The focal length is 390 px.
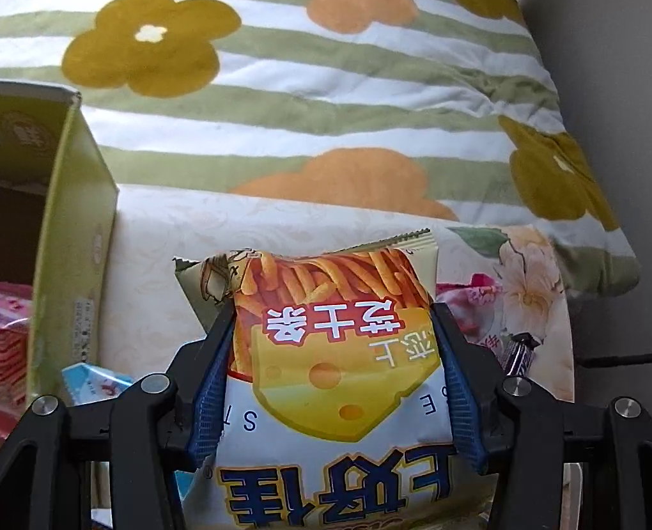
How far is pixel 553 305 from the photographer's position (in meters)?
0.343

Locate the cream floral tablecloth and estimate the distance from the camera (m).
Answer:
(157, 254), 0.272 m

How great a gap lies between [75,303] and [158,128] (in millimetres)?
377

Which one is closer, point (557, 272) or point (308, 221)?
point (308, 221)

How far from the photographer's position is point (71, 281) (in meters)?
0.174

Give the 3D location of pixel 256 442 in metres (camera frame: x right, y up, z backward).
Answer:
(-0.016, -0.042, -0.086)

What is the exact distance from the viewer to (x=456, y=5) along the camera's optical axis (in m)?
0.711

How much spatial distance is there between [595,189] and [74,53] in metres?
0.924

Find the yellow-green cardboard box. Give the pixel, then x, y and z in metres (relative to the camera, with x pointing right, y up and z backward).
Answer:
(71, 229), at (-0.132, 0.014, -0.173)

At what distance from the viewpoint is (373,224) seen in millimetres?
328

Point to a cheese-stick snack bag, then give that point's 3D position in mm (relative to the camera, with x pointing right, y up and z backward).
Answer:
[332,393], at (1, -31, -91)

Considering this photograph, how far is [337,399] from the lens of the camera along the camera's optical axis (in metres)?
0.091

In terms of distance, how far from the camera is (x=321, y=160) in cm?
50.1

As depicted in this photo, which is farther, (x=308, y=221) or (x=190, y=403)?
(x=308, y=221)

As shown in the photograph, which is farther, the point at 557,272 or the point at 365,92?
the point at 365,92

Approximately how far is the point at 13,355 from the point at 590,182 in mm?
808

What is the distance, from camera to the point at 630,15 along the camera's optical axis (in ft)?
1.873

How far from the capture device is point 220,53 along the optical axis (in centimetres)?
54.2

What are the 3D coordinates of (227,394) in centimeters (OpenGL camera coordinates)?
(-2.4, -3.2, -9.1)

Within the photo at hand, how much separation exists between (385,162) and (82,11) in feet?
1.956
